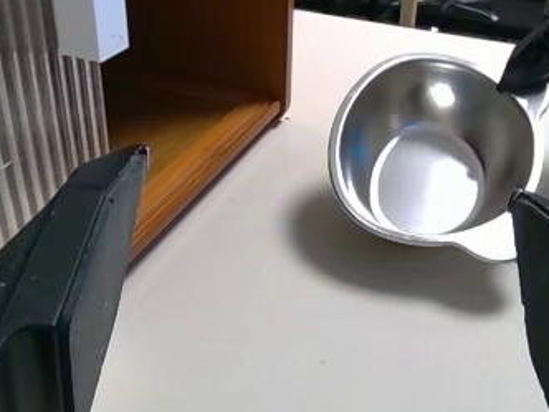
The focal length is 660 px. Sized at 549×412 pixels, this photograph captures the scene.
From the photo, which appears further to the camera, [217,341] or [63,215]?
[217,341]

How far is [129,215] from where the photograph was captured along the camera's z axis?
10.0 cm

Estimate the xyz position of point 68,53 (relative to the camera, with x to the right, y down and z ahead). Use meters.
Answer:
(-0.077, -0.057, 0.239)

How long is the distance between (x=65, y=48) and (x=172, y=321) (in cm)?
14.7

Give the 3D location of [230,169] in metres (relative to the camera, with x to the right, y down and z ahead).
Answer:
(-0.030, -0.026, 0.442)

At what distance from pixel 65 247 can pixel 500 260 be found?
30.3 cm

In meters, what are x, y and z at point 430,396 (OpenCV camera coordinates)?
(0.068, 0.083, 0.291)

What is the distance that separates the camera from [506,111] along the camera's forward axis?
38.7cm

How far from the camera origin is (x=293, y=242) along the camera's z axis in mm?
383

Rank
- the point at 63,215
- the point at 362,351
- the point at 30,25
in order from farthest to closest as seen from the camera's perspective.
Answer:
the point at 362,351
the point at 30,25
the point at 63,215

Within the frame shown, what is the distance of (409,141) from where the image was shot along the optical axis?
408mm

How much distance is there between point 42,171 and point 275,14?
0.242m

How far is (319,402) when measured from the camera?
287 millimetres

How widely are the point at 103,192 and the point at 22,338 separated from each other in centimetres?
2.4

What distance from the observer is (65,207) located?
84mm

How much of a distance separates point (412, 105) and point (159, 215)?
0.170 metres

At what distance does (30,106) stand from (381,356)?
19.0cm

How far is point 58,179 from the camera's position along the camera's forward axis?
26.8cm

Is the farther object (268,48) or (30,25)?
(268,48)

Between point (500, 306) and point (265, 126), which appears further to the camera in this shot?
point (265, 126)

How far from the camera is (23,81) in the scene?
0.763 feet

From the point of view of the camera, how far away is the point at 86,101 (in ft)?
0.882

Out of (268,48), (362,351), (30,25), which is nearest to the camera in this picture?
(30,25)
